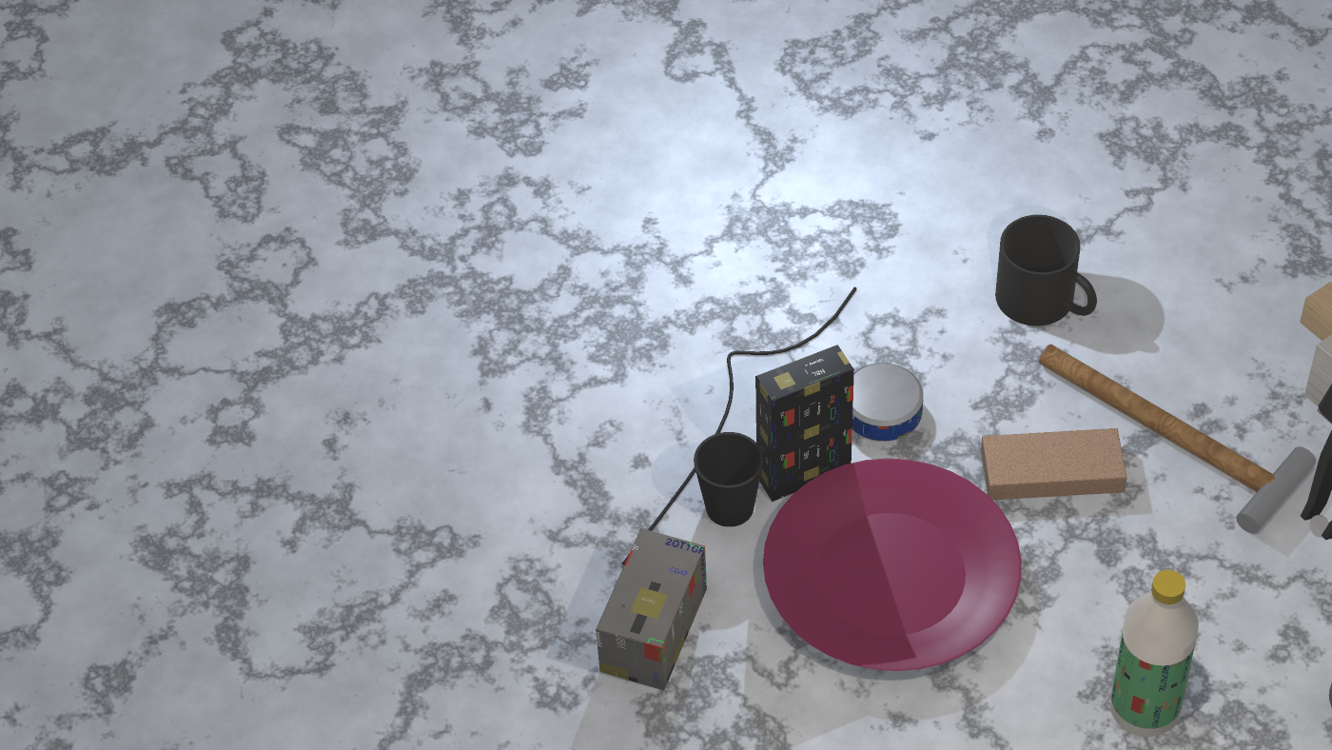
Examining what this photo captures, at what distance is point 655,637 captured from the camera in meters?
2.645

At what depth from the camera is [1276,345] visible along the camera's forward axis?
2.946 metres

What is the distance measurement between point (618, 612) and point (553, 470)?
0.258 m

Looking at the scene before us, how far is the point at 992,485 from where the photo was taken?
2810mm

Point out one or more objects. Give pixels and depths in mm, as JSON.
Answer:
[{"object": "plate", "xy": [891, 564], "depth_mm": 2779}, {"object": "coin", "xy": [1319, 524], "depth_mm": 2609}]

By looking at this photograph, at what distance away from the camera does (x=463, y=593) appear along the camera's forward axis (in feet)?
9.120

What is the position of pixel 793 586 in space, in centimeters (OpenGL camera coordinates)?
(12.9, -21.5, -275.4)

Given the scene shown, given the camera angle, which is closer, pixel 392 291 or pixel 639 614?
pixel 639 614

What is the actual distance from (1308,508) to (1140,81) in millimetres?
767

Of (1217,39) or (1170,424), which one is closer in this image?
(1170,424)

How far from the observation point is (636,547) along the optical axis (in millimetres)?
2712

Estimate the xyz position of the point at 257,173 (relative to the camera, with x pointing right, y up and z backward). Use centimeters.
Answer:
(-47.6, 23.4, -315.8)

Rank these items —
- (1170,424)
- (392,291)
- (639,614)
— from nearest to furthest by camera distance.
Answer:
(639,614)
(1170,424)
(392,291)

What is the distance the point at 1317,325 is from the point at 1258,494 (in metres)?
0.248

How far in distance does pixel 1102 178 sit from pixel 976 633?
2.155 feet

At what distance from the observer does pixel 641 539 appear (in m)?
2.718

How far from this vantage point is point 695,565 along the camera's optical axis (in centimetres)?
269.6

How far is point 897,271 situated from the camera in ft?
9.943
